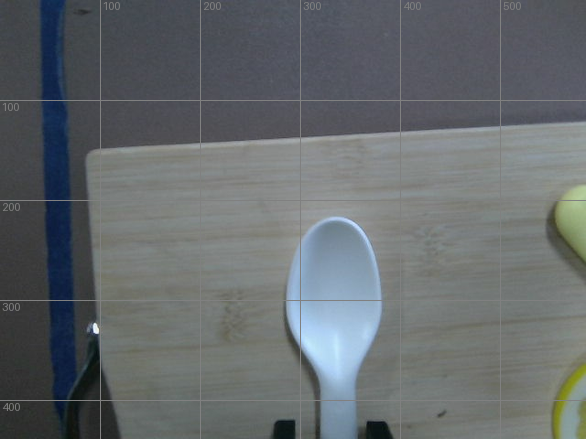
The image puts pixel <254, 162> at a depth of 0.152 m.
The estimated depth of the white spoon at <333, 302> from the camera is 0.148 m.
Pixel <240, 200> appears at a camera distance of 0.153 m.
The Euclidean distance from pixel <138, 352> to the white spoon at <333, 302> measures 0.073 m.
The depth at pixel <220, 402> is 0.155 m.
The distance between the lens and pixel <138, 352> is 0.153 m.
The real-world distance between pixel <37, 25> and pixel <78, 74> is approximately 0.024 m.
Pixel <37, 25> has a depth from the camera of 0.161 m.
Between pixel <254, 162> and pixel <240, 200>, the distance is 0.015 m.
